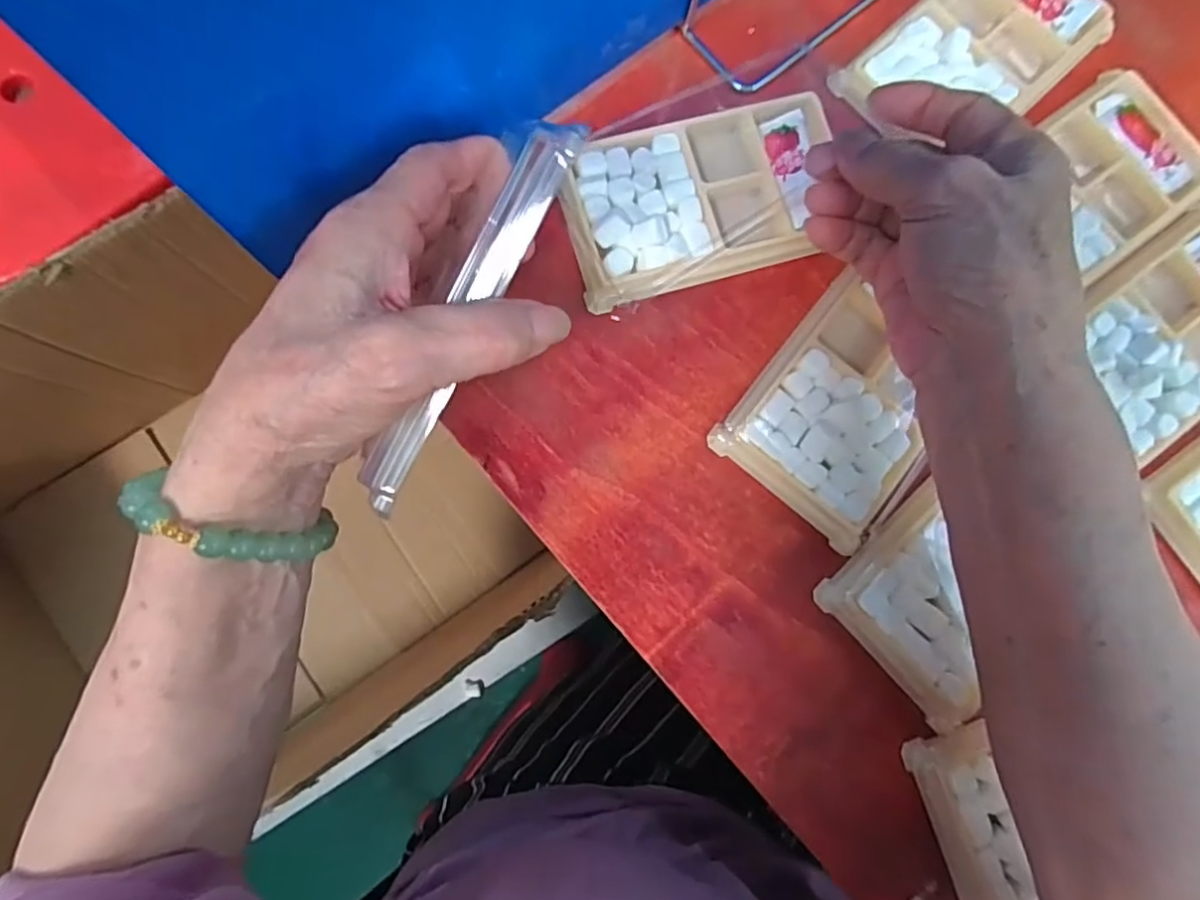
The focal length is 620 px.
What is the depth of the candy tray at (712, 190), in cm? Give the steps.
Edge pixels: (559, 204), (832, 135)
True size ≈ 13.0 cm
Apparent size = √((832 − 559)² + (204 − 135)²) = 282 px
Depth = focal length × true size ÷ apparent size = 620 × 13.0 ÷ 282 = 28.6 cm
